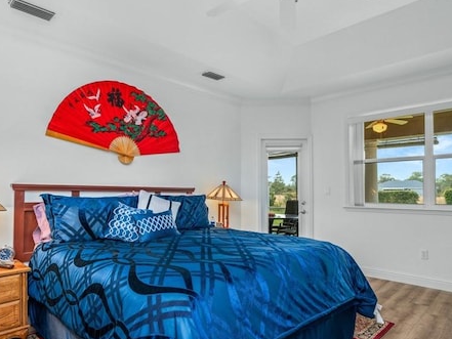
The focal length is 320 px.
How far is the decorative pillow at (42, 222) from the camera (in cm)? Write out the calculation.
Opposite edges: (35, 204), (44, 242)
Actual size ≈ 34.2 cm
Apparent size = √((44 − 35)² + (242 − 204)²) = 39 px
Depth = focal length × actual size ÷ apparent size = 320 × 34.2 ÷ 39 = 280.6 cm
